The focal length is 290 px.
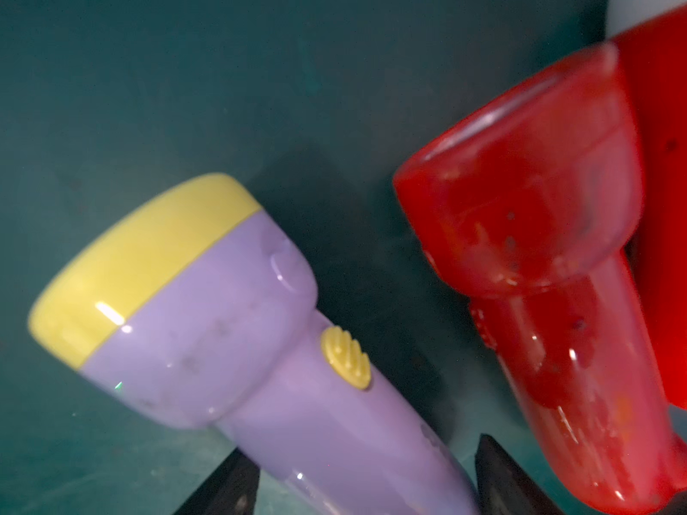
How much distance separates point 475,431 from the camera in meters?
0.105

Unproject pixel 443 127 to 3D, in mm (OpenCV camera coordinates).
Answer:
(30, -35, 83)

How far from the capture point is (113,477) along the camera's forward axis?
0.104 meters

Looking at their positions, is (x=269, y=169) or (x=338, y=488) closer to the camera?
(x=338, y=488)

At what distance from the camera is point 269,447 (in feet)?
0.203

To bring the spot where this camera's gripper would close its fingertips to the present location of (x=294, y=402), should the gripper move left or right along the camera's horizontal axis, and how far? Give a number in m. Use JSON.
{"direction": "left", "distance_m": 0.018}

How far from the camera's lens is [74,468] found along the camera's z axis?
10.2cm

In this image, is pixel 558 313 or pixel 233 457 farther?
pixel 233 457

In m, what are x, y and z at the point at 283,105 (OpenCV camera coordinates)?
(-0.016, -0.038, 0.082)

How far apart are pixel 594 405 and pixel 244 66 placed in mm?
117

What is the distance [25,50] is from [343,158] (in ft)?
0.259

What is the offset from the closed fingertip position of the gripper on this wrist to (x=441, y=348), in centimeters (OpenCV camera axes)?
(2.7, -2.5, 0.5)

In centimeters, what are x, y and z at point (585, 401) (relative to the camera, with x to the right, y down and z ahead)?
(5.7, 3.2, 6.2)

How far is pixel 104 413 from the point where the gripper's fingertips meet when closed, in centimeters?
8.6

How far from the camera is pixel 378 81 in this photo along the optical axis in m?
0.081

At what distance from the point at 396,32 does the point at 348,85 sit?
0.70 inches

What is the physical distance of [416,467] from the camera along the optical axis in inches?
2.67

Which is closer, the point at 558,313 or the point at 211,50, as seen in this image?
the point at 558,313

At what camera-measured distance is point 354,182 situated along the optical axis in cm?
8.6

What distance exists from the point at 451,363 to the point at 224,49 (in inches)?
4.39

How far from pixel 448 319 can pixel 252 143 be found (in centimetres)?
7.9

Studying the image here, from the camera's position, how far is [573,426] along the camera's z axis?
0.214ft

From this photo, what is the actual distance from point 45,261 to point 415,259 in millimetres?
107

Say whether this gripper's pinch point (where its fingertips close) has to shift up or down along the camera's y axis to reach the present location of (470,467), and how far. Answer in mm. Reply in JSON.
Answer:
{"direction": "down", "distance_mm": 24}

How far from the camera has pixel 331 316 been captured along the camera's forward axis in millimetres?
94
